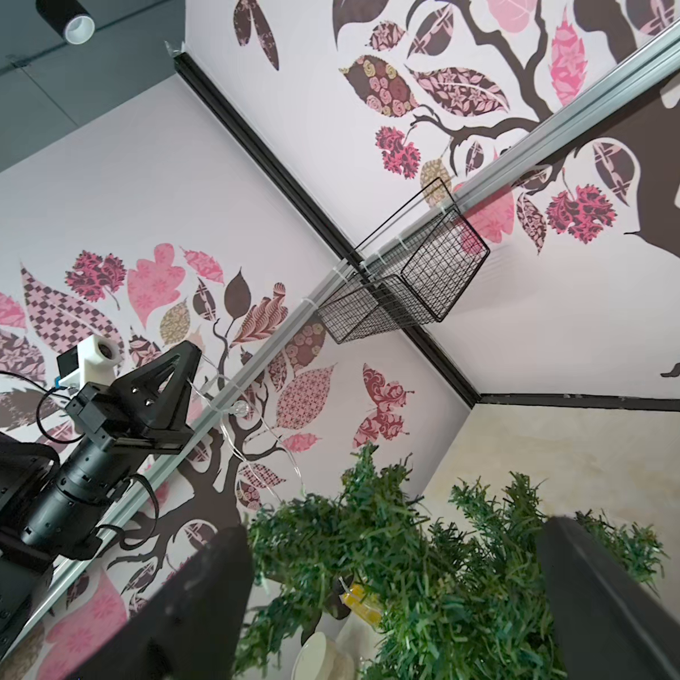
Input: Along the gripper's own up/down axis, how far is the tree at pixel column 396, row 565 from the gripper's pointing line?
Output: Down by 10.1 centimeters
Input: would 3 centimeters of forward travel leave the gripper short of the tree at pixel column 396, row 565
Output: Yep
